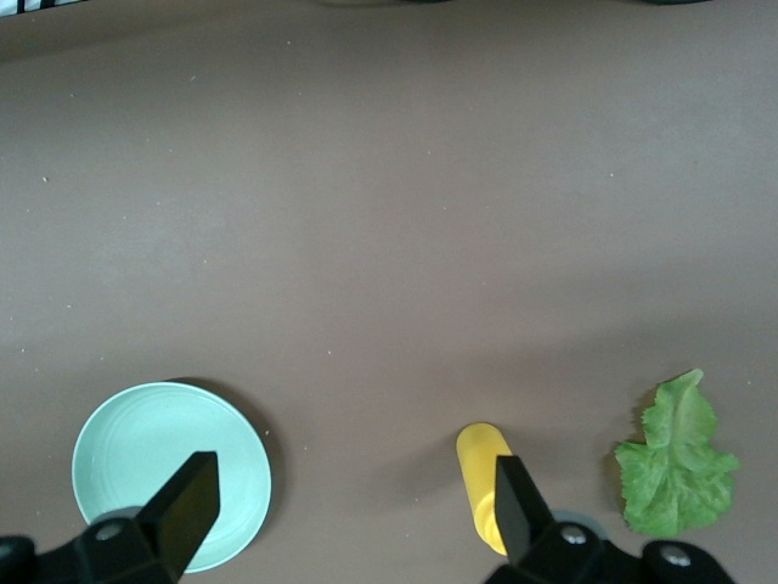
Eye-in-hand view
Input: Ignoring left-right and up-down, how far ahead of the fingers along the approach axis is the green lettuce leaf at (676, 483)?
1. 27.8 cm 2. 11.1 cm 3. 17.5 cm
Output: 1. 27.8 cm
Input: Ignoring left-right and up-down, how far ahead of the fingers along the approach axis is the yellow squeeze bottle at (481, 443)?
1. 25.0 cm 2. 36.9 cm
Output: 1. 25.0 cm
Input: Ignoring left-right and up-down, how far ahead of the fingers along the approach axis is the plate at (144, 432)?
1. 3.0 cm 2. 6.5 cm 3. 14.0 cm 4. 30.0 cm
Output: 4. 30.0 cm
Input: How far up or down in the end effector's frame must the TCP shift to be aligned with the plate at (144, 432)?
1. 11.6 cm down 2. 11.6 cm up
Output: 1. 11.6 cm down
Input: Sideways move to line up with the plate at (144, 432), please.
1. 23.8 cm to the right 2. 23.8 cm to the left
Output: 2. 23.8 cm to the left
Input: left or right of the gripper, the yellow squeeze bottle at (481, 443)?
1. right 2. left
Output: 1. right
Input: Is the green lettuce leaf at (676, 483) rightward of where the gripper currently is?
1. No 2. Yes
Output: 2. Yes
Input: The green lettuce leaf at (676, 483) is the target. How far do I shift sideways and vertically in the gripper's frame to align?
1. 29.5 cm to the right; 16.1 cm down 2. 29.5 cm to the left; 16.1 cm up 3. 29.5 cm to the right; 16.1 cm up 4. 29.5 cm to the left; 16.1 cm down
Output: 1. 29.5 cm to the right; 16.1 cm down
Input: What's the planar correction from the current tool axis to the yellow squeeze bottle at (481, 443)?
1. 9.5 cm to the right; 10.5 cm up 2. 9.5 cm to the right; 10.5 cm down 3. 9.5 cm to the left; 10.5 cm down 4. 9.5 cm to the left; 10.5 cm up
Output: 2. 9.5 cm to the right; 10.5 cm down
